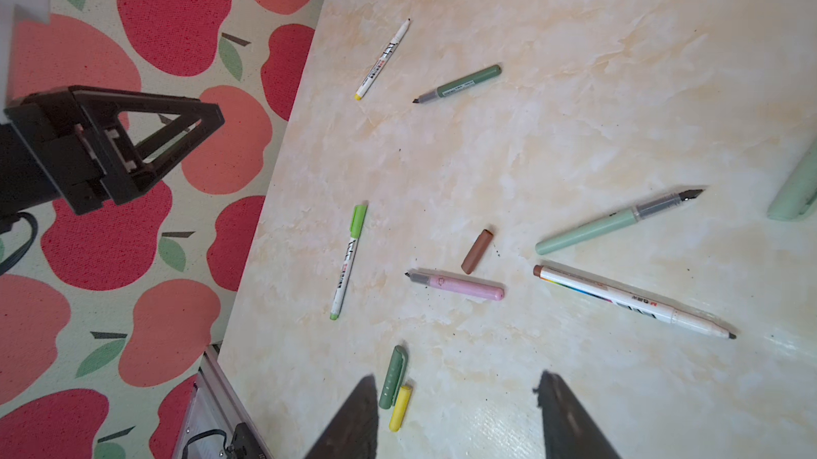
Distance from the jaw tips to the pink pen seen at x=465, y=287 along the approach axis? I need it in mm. About 190 mm
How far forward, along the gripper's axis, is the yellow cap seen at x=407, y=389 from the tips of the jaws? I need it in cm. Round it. About 16 cm
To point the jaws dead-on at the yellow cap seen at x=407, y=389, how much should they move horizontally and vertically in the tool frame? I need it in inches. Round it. 2 in to the left and 9 in down
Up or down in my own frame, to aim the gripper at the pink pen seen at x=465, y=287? Down
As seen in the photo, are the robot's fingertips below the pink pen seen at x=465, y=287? Yes
